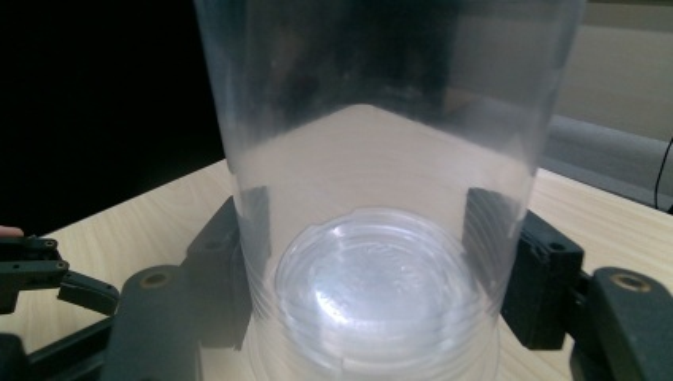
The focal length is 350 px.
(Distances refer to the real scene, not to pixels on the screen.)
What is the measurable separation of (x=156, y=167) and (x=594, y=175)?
5.215ft

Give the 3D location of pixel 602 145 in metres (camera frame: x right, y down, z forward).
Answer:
(1.047, -0.176, 1.345)

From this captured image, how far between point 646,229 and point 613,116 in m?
1.230

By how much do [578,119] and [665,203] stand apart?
1.363 ft

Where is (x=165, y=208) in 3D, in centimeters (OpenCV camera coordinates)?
(-21.3, 2.3, 43.2)

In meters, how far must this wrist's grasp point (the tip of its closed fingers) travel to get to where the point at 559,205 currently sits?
0.341

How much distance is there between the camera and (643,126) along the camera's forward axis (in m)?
1.208

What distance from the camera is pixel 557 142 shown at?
1.485 metres

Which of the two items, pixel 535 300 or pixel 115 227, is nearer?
pixel 535 300

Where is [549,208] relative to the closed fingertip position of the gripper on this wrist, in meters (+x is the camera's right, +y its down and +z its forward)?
(0.217, 0.013, 0.249)

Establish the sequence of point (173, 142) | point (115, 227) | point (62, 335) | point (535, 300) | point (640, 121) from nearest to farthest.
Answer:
point (535, 300) < point (62, 335) < point (115, 227) < point (173, 142) < point (640, 121)

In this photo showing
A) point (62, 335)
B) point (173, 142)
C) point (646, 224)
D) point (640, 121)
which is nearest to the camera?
point (62, 335)

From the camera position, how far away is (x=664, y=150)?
3.894 feet

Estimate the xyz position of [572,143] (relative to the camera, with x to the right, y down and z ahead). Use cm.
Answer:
(99.2, -19.5, 143.8)

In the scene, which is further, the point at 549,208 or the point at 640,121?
the point at 640,121

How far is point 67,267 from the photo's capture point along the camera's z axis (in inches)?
9.72

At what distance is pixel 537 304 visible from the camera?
0.234ft

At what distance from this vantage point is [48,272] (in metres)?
0.239

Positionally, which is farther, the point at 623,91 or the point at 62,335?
the point at 623,91

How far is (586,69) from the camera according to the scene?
1.267m

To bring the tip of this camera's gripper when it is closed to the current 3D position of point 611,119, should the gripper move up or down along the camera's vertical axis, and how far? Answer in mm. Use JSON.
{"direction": "up", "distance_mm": 268}

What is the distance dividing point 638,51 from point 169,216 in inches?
58.23

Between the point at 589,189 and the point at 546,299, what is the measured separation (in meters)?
0.392

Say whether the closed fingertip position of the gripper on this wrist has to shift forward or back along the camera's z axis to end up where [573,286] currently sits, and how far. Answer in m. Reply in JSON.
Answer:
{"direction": "back", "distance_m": 0.043}

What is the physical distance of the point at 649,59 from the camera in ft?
3.661

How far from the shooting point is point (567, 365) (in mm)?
235

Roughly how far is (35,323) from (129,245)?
0.102 m
